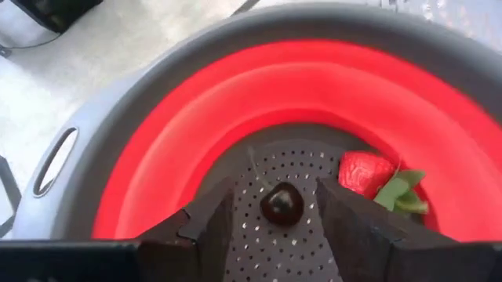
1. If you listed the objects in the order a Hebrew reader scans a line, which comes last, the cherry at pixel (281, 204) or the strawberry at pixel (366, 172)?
the cherry
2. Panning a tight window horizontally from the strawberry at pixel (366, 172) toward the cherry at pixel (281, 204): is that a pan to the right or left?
left
